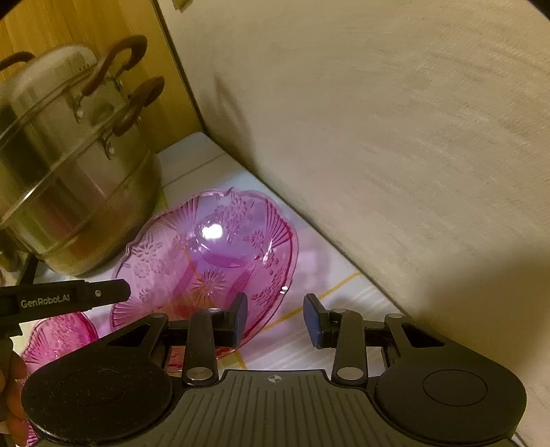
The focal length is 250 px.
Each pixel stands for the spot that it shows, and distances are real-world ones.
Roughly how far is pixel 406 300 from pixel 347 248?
72 millimetres

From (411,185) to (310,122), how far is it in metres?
0.090

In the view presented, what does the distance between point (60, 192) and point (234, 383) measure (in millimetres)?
285

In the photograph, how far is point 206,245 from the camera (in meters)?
0.265

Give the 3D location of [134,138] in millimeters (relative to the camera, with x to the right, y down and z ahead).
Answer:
(-179, -127, 277)

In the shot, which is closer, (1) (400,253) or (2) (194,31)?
(1) (400,253)

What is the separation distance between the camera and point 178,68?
16.01 inches

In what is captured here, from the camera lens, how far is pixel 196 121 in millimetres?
498

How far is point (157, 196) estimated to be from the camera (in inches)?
13.57

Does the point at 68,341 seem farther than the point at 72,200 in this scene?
No

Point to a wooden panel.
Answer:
(103,24)

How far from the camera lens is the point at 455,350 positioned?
0.057 m

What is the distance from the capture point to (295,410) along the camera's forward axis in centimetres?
4.6

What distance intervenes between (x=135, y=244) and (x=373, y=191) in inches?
9.29

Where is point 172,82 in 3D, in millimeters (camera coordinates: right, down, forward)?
(-205, -312, 417)

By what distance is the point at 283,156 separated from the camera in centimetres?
25.2

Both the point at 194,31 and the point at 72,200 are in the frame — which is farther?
the point at 194,31

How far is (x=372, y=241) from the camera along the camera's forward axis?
0.606ft
